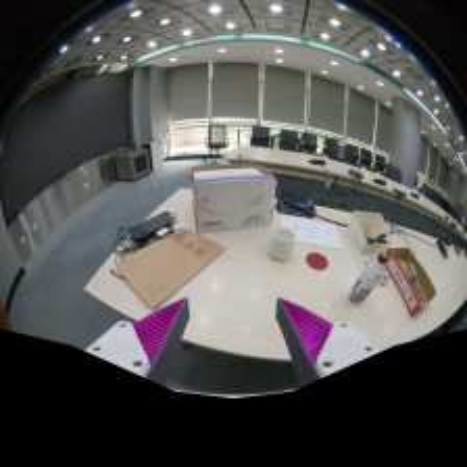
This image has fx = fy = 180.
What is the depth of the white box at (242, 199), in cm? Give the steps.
True span ≈ 31.6 cm
Endpoints: (192, 199), (274, 199)
Span in pixels = 274 - 192 = 82 px
Depth = focal length * true span / span in pixels = 180 * 31.6 / 82 = 69.4 cm
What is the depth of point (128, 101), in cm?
277.6
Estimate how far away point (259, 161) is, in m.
1.86
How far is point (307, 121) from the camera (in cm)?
428.7
